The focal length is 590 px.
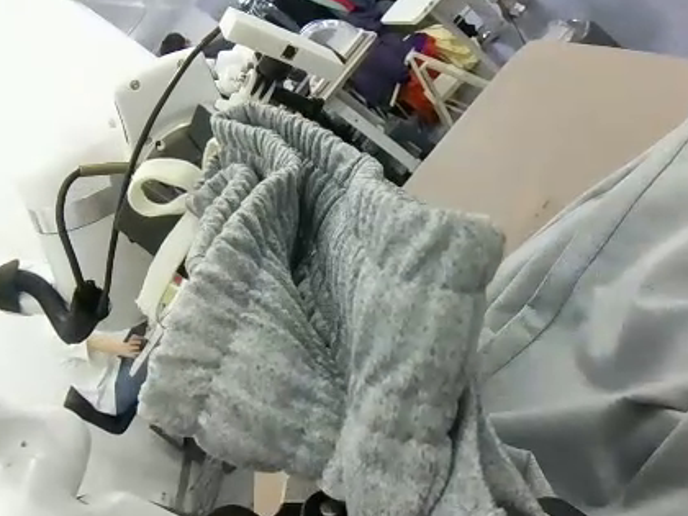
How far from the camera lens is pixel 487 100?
72.1cm

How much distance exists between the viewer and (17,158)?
3.889 m

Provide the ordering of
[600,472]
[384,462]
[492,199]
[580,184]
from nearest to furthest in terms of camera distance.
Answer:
[384,462] → [600,472] → [580,184] → [492,199]

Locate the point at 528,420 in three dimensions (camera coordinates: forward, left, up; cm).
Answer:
(31.5, -10.2, -9.1)

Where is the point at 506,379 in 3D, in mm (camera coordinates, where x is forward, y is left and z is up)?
(383, -108, -81)

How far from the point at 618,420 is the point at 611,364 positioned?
45 mm

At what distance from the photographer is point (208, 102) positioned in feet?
1.198

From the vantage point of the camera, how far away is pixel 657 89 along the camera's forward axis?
42.0cm

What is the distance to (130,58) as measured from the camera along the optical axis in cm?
381.1

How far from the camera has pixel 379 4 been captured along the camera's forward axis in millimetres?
3762

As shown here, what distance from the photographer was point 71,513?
2.106 ft

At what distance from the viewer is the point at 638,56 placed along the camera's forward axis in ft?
1.545

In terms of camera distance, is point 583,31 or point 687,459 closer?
point 687,459

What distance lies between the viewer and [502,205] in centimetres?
53.3

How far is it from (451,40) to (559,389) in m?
3.441

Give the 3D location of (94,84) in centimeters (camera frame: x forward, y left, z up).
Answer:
(382.9, 177.0, 121.3)

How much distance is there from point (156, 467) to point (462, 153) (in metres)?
3.388

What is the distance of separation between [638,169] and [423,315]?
278mm

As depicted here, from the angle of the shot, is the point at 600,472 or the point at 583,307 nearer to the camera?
the point at 600,472

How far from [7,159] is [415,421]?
180.80 inches

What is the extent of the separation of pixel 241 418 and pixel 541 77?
610 mm

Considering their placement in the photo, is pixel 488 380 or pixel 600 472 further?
pixel 488 380

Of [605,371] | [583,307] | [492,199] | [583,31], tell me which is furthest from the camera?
[583,31]
